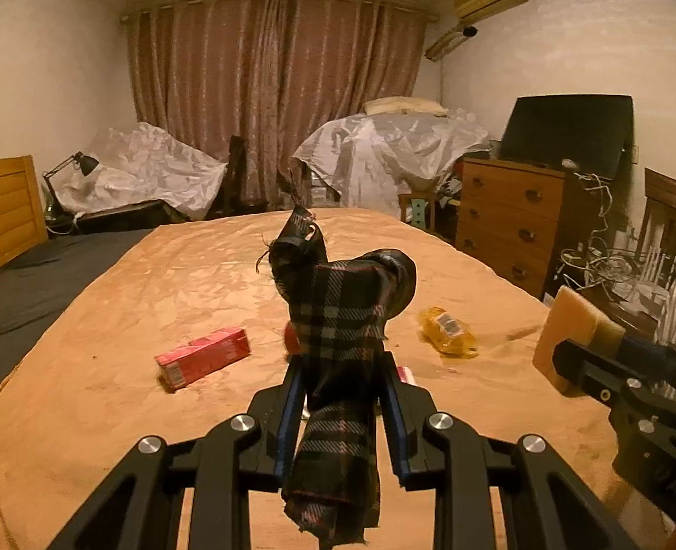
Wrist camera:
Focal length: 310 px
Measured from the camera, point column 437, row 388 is 0.35 m away.
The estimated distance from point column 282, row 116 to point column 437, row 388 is 2.42 m.
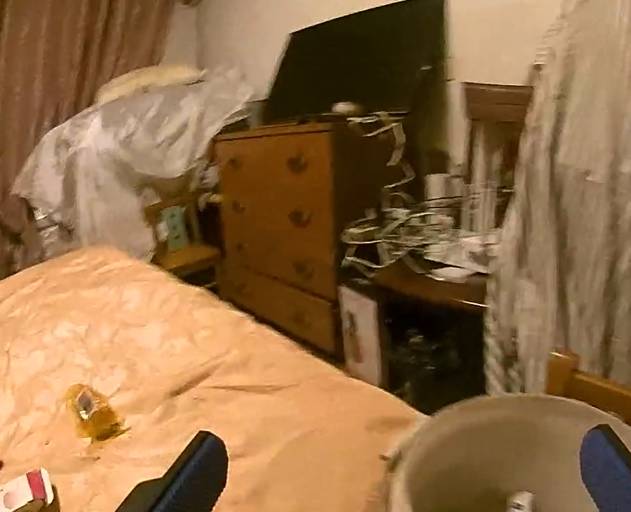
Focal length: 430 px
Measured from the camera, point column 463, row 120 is 1.35 m away.
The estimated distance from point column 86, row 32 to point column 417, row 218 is 2.38 m.
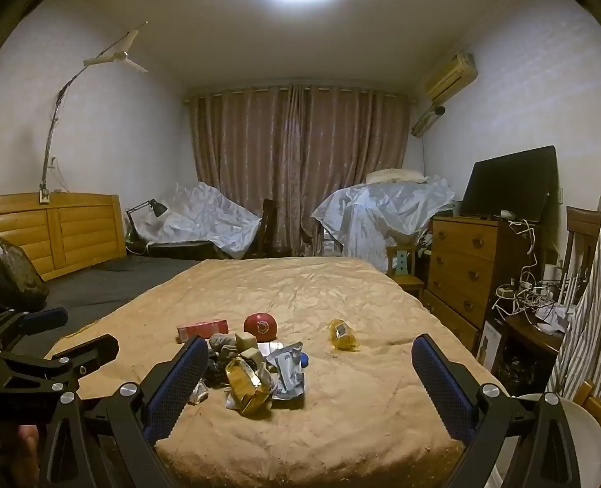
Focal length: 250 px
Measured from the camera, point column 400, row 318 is 0.67 m away.
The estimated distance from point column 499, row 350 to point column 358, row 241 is 1.44 m.
